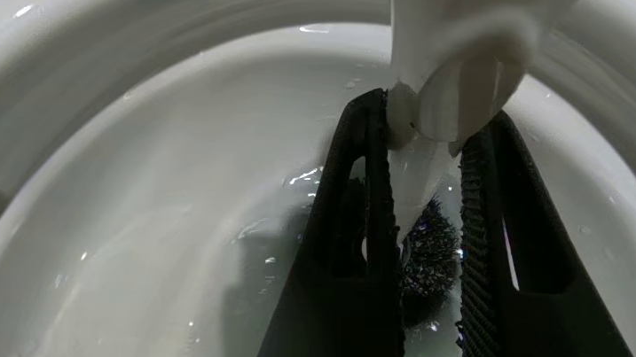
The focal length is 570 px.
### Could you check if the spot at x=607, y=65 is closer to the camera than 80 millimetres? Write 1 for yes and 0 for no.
0

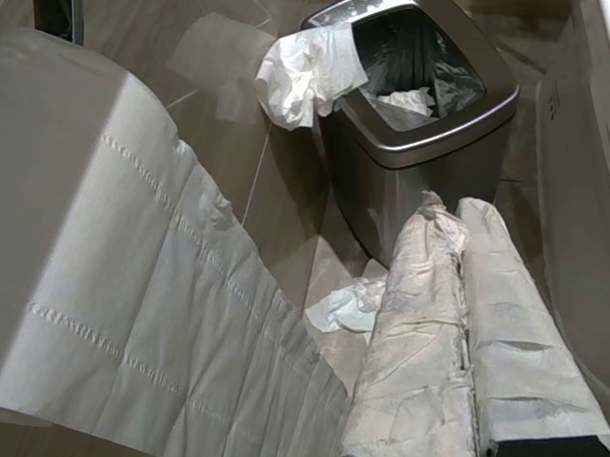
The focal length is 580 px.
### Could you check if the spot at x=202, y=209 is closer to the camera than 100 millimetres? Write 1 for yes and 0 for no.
0

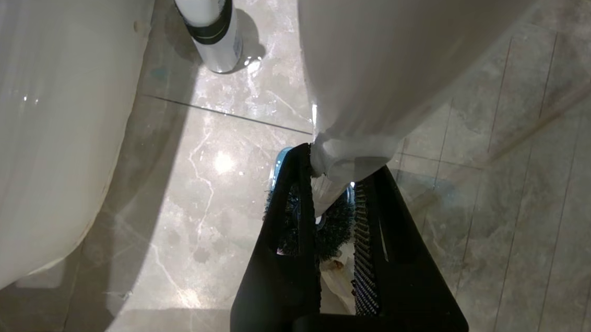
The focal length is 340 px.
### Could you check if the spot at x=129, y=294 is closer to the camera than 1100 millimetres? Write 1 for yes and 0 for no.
1

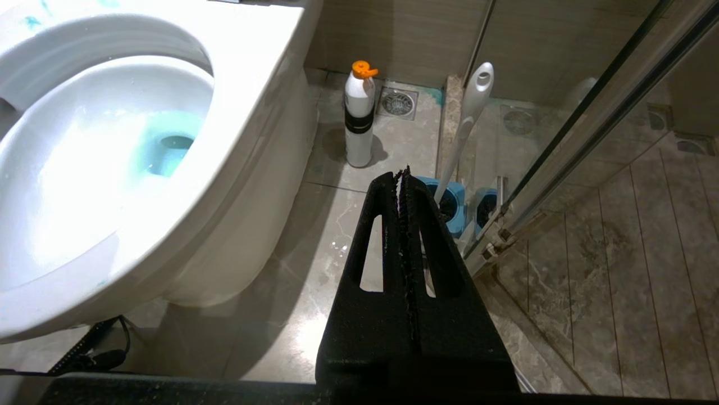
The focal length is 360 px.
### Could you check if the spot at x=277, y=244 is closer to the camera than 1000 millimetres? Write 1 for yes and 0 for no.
1

